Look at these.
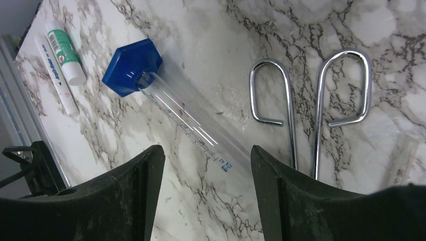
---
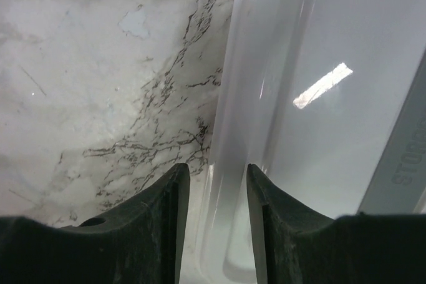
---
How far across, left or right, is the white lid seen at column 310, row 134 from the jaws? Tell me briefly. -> Best guess: 5.2 cm to the right.
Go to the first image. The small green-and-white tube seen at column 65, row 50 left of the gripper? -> Yes.
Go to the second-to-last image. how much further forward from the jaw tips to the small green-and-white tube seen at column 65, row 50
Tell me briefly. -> Close to 14.2 cm.
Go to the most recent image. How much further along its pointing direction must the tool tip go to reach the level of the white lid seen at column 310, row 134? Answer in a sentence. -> It's 1.6 cm.
